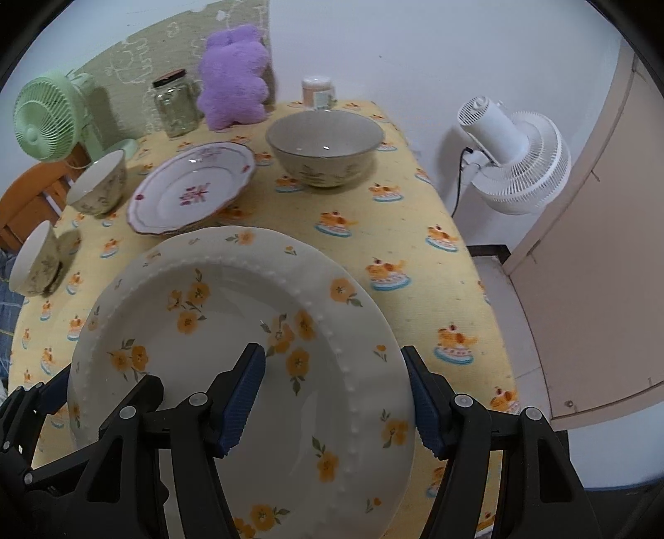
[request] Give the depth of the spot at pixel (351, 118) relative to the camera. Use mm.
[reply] 266
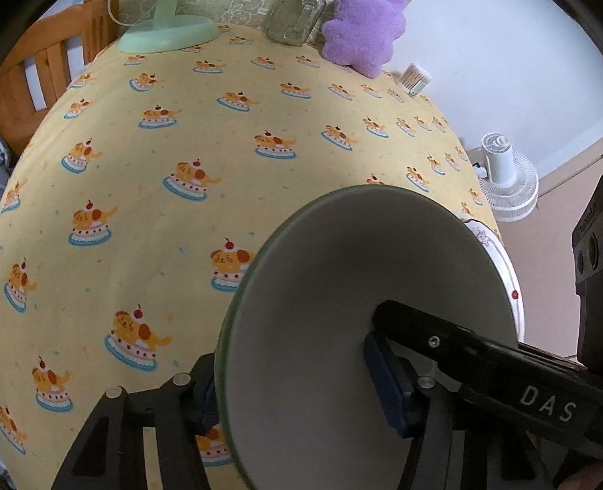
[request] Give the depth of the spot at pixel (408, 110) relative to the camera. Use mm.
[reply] 376
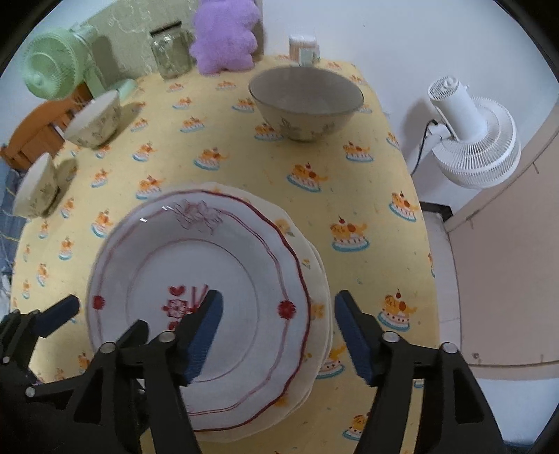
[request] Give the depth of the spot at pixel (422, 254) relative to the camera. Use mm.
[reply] 192
